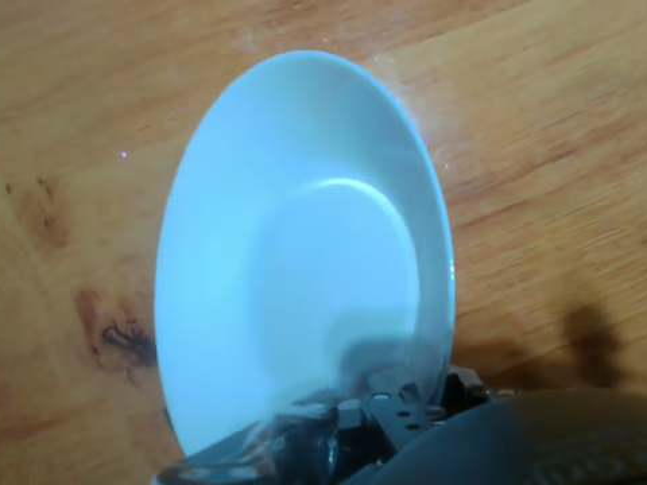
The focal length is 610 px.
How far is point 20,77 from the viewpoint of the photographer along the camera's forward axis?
0.345 m

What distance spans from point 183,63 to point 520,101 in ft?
0.608

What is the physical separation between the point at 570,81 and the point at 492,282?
115 millimetres

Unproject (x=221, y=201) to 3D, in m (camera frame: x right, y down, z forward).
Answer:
(-0.041, -0.017, 0.245)

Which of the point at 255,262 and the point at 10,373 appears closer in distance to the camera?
the point at 255,262

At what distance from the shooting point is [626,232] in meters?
0.327

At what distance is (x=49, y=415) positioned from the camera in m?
0.345

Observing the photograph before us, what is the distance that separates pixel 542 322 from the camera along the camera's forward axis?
33.0 centimetres

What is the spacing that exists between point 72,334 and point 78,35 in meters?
0.168

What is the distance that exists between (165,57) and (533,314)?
0.246 meters

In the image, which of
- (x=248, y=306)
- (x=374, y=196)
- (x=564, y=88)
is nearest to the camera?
(x=374, y=196)

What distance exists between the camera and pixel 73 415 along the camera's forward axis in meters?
0.344

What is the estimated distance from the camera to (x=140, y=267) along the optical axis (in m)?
0.342

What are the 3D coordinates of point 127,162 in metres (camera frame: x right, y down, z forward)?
(-0.110, -0.045, 0.342)

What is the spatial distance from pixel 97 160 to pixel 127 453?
16.5 centimetres

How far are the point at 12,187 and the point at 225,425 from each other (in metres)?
0.200

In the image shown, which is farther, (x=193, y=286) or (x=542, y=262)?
(x=542, y=262)

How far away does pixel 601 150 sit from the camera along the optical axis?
328 mm

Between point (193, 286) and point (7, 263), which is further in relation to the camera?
point (7, 263)

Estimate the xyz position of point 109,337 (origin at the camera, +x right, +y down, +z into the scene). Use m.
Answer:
(-0.120, 0.054, 0.343)

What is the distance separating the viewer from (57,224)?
34.4 cm

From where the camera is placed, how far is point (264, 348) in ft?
0.815

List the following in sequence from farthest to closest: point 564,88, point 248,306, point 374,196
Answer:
1. point 564,88
2. point 248,306
3. point 374,196
